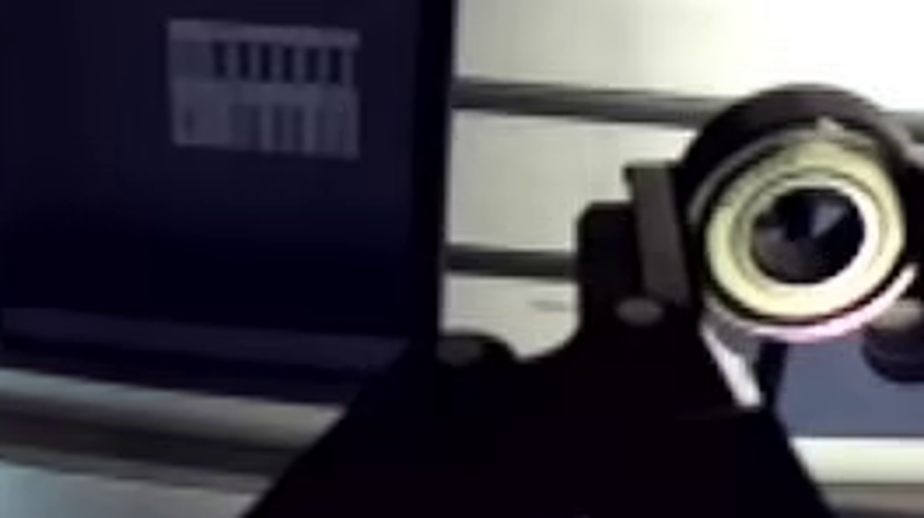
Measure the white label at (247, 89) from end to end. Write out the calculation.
Actual size ≈ 4.9 cm
Opposite edges: (173, 89), (355, 89)
Size in pixels = 355 - 173 = 182 px
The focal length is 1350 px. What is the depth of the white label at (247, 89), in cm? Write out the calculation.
Depth = focal length * actual size / size in pixels = 1350 * 4.9 / 182 = 36.3 cm
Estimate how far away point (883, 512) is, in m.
0.406
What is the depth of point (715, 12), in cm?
34.7
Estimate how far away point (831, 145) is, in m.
0.174
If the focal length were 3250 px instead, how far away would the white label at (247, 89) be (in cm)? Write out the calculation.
Depth = focal length * actual size / size in pixels = 3250 * 4.9 / 182 = 87.5 cm
